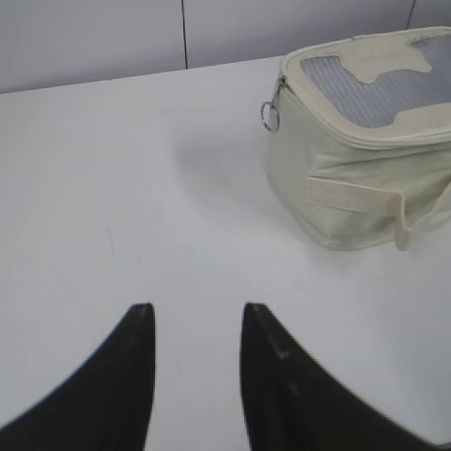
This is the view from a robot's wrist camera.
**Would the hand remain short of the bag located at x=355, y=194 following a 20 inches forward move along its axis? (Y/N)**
N.

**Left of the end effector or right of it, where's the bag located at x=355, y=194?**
right

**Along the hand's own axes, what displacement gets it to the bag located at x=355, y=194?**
Right: 5.4 inches; down: 2.1 inches; forward: 10.5 inches.

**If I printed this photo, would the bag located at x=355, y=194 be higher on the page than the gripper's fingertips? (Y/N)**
Y.

